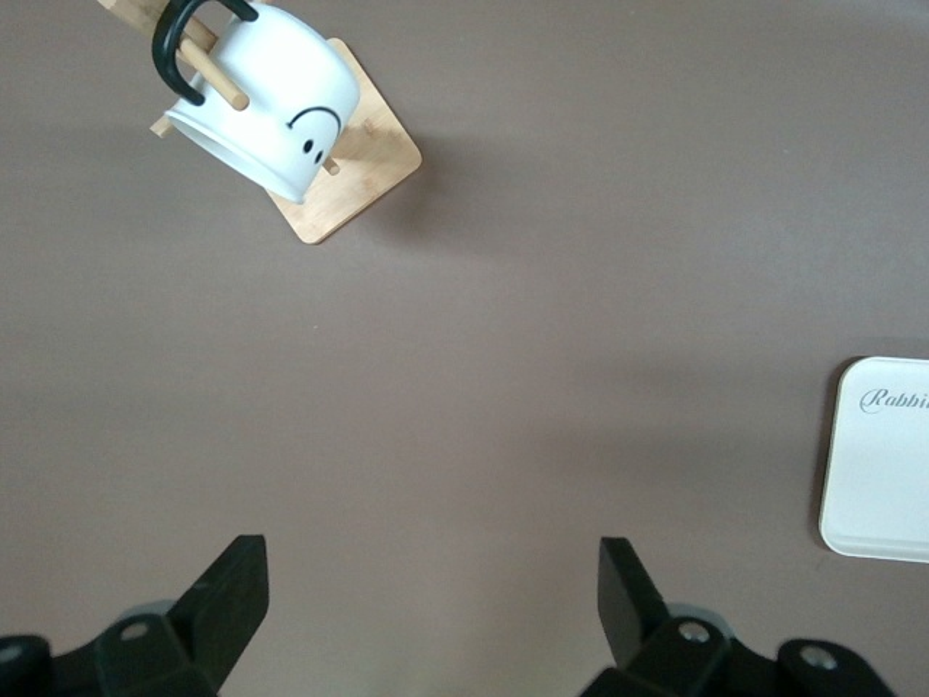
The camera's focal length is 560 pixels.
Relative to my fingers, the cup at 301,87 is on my left.
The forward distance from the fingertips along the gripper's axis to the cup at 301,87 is 18.3cm.
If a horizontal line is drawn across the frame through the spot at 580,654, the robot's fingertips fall above it.
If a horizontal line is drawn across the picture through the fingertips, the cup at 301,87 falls above it.
